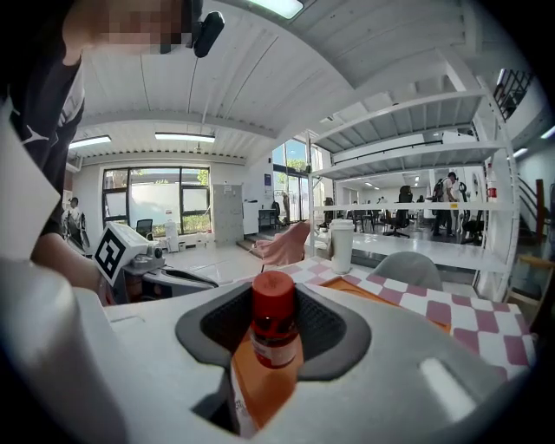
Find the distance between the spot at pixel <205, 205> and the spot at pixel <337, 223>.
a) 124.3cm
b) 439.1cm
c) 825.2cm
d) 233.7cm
b
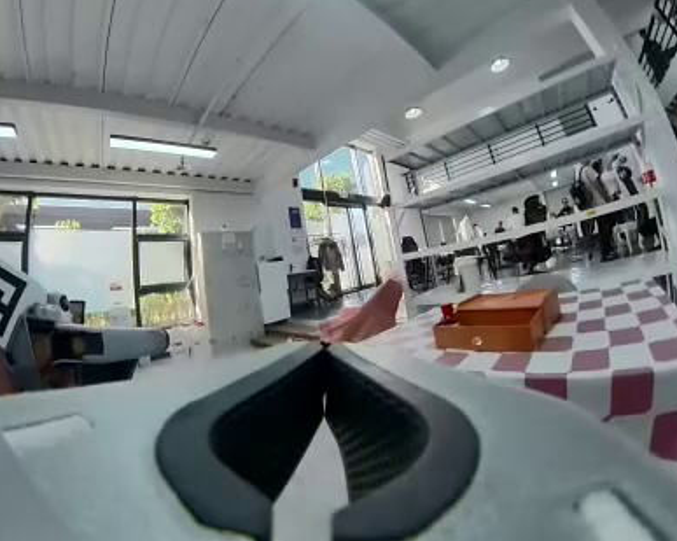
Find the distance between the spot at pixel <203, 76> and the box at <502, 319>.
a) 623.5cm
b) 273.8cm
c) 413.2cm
b
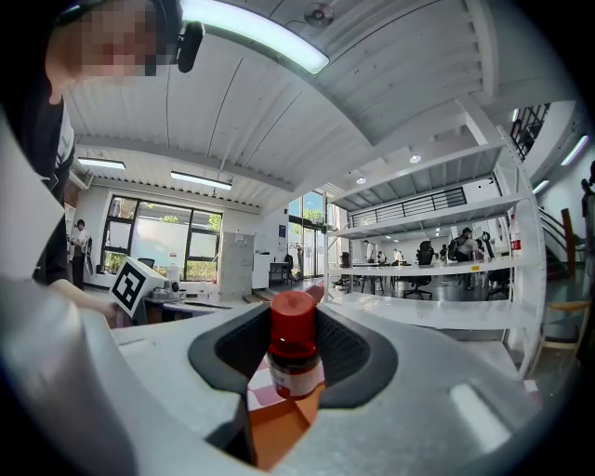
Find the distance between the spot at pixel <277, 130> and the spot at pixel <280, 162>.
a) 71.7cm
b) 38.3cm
a
